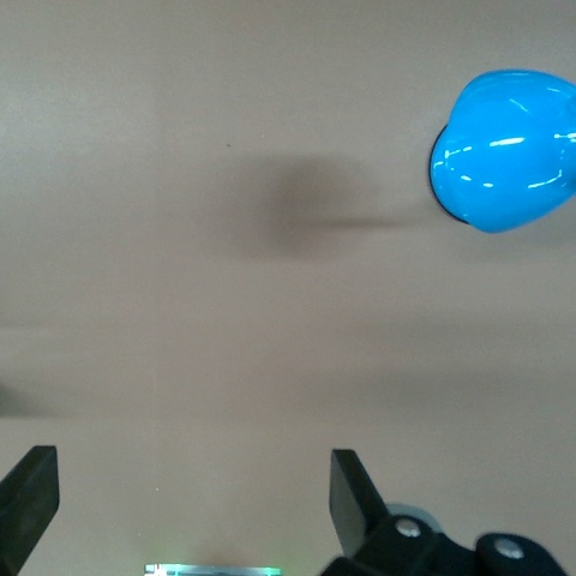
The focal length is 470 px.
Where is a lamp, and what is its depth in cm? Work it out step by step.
Location: (522, 143)
Endpoints: (519, 70), (519, 226)
Size in pixels = 226 - 70 = 156 px
Real size ≈ 10.7 cm
Distance from the camera = focal length · real size / size in pixels = 470 · 10.7 / 156 = 32.2 cm
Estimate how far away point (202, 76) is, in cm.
53.8
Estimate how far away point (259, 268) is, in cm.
57.9
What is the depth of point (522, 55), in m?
0.531
